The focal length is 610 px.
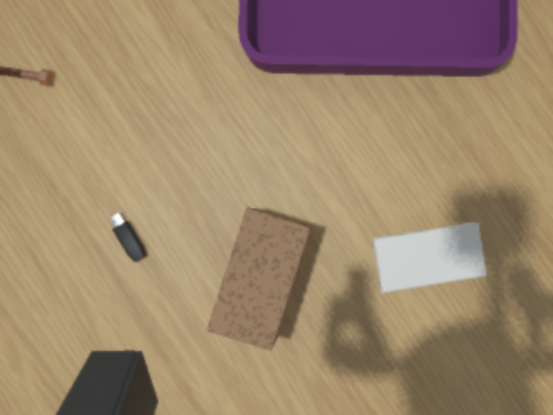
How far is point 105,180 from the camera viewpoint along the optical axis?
1.380ft

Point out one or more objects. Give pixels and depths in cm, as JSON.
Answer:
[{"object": "block", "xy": [430, 257], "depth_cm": 37.6}, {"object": "plug", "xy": [127, 238], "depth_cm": 41.1}, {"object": "box", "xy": [260, 279], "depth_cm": 36.3}, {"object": "bolt", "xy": [39, 75], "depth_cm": 41.6}]

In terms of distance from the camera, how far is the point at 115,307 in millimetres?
419

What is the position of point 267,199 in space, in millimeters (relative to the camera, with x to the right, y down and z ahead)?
(-6, -5, 410)

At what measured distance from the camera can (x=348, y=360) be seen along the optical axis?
40.2 cm

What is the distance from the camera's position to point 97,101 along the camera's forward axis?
0.422 m

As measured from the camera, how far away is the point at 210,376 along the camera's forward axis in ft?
1.350

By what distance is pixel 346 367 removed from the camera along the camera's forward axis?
40.2 centimetres

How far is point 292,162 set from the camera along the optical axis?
408 millimetres

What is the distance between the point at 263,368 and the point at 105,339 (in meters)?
0.105

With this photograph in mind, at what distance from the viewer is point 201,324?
413 mm

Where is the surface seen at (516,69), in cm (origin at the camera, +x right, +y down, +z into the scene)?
(16.3, -9.4, 39.4)
